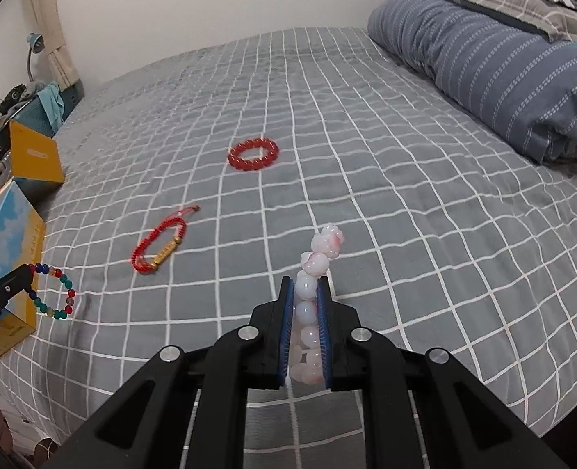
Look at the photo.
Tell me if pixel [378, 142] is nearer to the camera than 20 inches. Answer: yes
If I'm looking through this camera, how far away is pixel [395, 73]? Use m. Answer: about 0.559 metres
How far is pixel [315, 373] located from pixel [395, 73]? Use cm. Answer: about 74.8 centimetres
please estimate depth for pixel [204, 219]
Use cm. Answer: about 26.7 centimetres
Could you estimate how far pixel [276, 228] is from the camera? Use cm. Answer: about 24.8 centimetres
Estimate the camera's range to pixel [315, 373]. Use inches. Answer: about 3.9 inches
